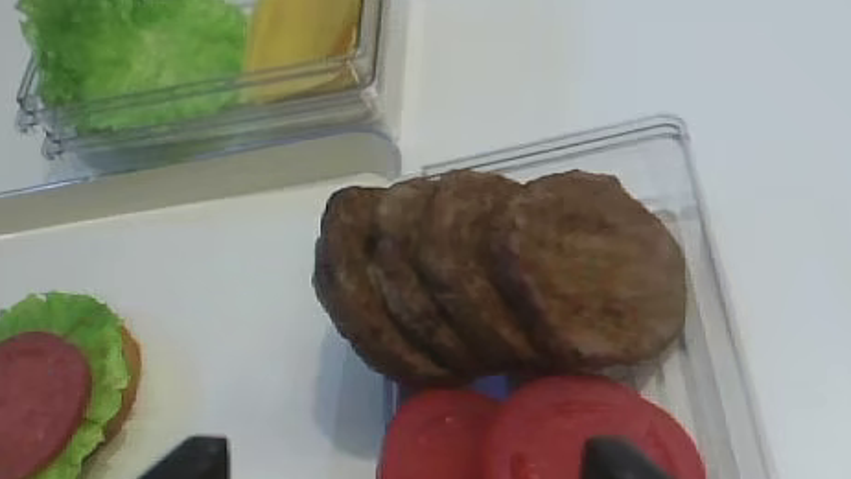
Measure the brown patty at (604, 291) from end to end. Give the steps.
True span ≈ 8.5 cm
Opposite edges: (529, 183), (650, 357)
Apparent span = √((650 - 529)² + (357 - 183)²) = 212 px
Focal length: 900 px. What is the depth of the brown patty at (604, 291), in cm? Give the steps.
Depth = focal length · true span / apparent span = 900 · 8.5 / 212 = 36.1 cm
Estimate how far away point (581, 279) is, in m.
0.358
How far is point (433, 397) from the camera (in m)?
0.348
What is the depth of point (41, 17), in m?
0.489
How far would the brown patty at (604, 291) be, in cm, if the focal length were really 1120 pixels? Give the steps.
Depth = focal length · true span / apparent span = 1120 · 8.5 / 212 = 44.9 cm
